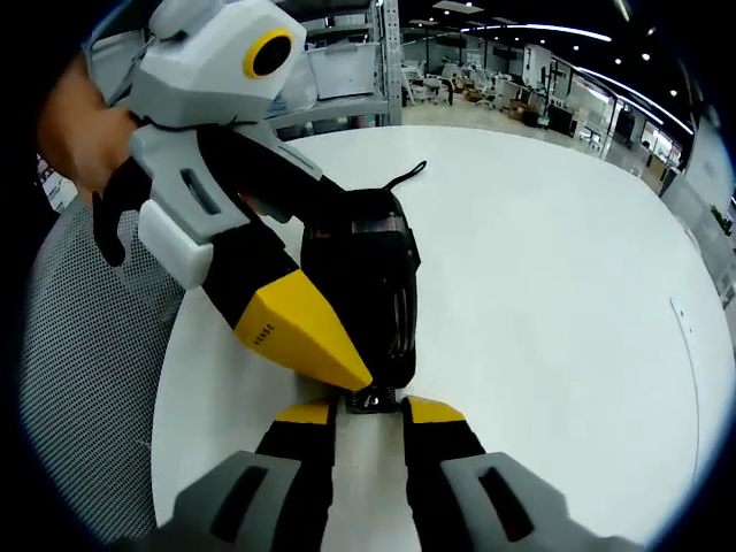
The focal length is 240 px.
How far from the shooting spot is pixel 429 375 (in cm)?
13.3

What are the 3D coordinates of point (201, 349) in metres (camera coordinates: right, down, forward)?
(-0.132, 0.050, 0.150)

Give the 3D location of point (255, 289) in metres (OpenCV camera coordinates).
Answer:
(-0.035, 0.002, 0.067)

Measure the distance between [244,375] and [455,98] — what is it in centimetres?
583.8

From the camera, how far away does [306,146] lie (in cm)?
36.4

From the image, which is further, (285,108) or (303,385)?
(285,108)

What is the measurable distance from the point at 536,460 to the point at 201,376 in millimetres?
230

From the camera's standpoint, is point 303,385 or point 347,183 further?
point 347,183

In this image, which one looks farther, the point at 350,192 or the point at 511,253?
the point at 511,253

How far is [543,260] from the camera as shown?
178mm

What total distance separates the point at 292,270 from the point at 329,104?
101.3cm

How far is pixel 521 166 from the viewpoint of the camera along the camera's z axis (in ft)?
0.959

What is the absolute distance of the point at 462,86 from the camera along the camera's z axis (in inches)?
145.60

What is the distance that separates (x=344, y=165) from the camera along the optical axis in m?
0.299

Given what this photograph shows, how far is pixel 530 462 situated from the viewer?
0.090 m

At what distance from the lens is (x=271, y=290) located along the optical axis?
6.9 centimetres

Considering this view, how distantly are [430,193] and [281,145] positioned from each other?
166mm

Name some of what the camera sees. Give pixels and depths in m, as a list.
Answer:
- case [370, 274]: 0.087 m
